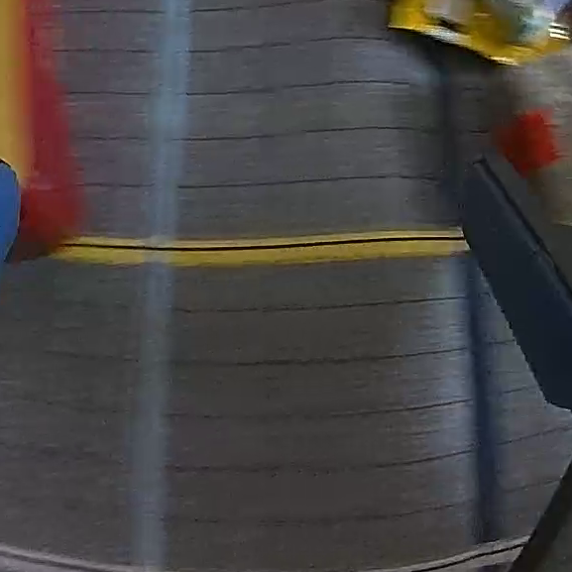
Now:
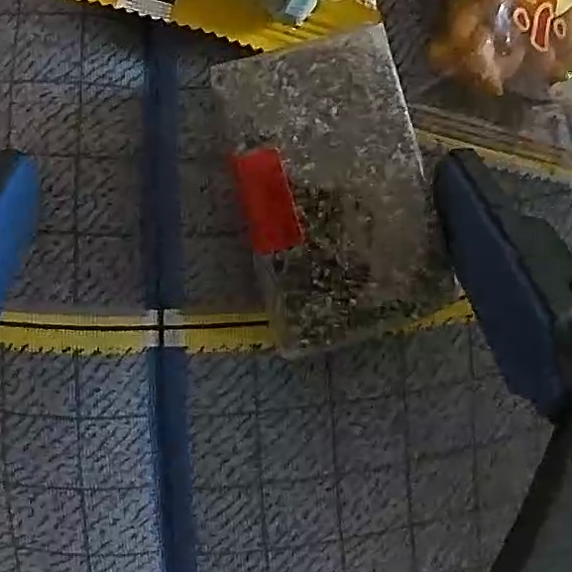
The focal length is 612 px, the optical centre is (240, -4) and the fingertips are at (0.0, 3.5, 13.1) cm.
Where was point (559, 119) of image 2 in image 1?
out of view
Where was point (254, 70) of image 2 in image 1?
[530, 68]
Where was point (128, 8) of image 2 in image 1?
[438, 36]
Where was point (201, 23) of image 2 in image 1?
[477, 46]
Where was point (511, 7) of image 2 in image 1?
out of view
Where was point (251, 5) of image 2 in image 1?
[499, 35]
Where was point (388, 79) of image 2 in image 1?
out of view
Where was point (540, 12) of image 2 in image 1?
out of view
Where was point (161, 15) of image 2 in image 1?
[457, 41]
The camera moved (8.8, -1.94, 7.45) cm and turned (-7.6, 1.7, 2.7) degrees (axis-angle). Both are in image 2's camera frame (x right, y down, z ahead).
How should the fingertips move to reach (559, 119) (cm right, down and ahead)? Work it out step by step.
In image 1: out of view, so can't triangulate
Estimated depth ≈ 12.6 cm
Right of the camera ≈ 7.4 cm
Down from the camera ≈ 2.9 cm
From the fingertips = (right, down, depth) - fingertips = (7.4, 2.9, 12.6) - (0.0, 3.5, 13.1) = (7.4, -0.6, -0.5) cm
Between the fingers? no
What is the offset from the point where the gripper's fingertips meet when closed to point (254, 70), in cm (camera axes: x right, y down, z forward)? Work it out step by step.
In image 1: (530, 68)
Lens distortion: too large to triangulate
Estimated depth ≈ 11.3 cm
Right of the camera = (x - centre x) · depth / focal length = (254 - 240) · 11.3 / 612 = 0.3 cm
Down from the camera = (y - centre y) · depth / focal length = (70 - (-4)) · 11.3 / 612 = 1.4 cm
From the fingertips = (right, down, depth) - fingertips = (0.3, 1.4, 11.3) - (0.0, 3.5, 13.1) = (0.3, -2.1, -1.8) cm
Between the fingers? no
